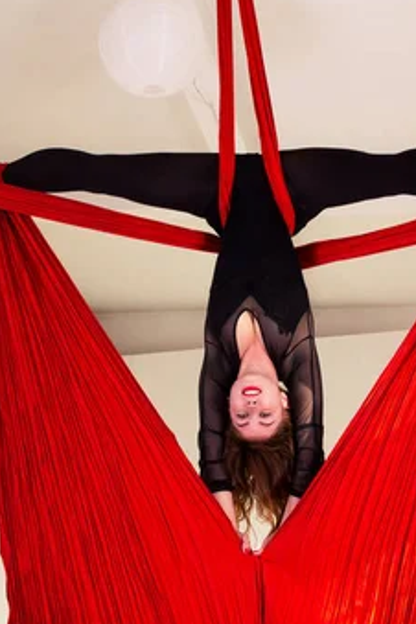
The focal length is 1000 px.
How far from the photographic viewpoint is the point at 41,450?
1.38m

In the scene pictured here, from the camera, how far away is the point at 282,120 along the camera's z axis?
146 inches

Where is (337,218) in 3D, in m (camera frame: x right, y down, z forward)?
(0.57, -0.41, 4.39)

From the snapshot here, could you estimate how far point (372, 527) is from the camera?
1.29m

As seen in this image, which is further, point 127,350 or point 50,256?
point 127,350

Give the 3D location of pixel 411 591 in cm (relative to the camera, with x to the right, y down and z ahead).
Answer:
(26, 36, 127)

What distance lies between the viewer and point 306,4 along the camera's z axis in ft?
9.63

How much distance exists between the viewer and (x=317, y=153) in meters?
1.46

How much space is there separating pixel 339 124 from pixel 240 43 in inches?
27.4

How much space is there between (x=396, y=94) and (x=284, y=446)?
2.27m

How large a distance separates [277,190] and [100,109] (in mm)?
2308

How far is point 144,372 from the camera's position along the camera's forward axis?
633cm

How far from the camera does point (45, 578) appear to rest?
4.36ft

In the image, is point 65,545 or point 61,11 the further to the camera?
point 61,11

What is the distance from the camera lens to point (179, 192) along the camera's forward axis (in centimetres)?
145

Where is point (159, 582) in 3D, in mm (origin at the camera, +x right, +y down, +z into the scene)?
(-64, 356, 1289)

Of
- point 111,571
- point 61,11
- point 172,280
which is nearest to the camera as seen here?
point 111,571

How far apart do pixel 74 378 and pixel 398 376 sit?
1.49ft

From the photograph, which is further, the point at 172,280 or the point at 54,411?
the point at 172,280

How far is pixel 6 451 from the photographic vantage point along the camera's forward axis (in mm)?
1394

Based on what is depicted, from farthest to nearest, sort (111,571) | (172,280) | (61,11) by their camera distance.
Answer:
(172,280), (61,11), (111,571)

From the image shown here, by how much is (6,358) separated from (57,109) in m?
2.29

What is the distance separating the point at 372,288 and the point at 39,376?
478cm
